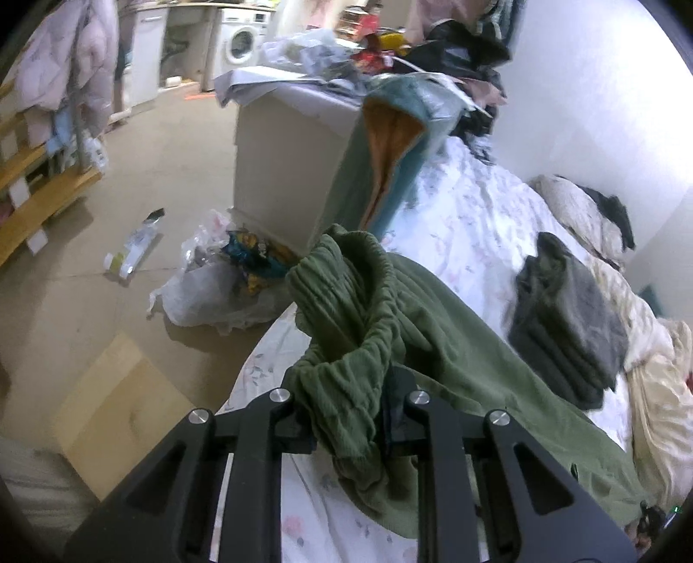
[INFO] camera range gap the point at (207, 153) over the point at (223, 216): 296 millimeters.
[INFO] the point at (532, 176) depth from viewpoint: 1059 millimeters.
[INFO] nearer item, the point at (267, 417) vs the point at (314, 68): The point at (267, 417).
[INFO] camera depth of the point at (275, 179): 576 millimeters.
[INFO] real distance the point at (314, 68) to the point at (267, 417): 597 millimeters.
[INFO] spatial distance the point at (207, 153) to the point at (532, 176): 1628 millimeters.
